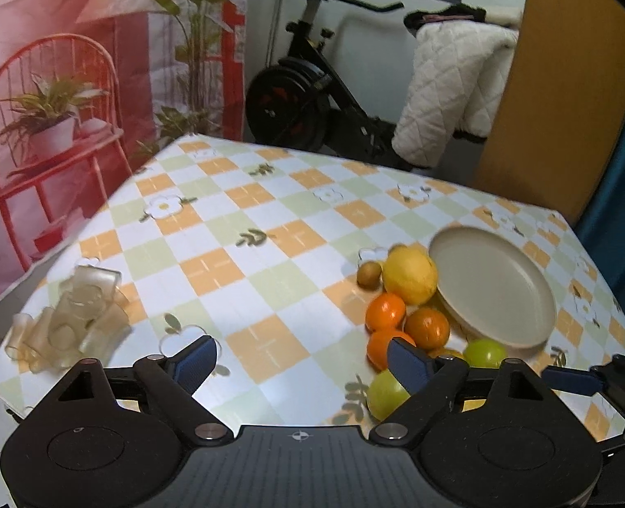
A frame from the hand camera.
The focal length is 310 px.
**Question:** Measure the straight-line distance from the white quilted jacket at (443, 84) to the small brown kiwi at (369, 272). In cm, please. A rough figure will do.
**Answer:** 70 cm

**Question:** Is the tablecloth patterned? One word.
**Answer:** Yes

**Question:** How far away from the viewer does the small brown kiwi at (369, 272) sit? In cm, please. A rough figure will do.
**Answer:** 31 cm

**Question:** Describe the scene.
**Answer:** A table with a checkered floral cloth holds a group of fruit, an empty round plate and a pile of translucent cup-like pieces. Behind it are an exercise bike, a white quilted garment and a reddish curtain printed with a chair and plants. A black gripper is visible at the bottom edge.

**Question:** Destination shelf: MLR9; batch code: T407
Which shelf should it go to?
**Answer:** Shelf MLR9

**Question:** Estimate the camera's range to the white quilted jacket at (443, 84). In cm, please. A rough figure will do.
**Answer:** 71 cm

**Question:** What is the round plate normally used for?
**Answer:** It is normally used for holding or serving food.

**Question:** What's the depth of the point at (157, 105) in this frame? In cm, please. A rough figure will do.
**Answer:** 79 cm

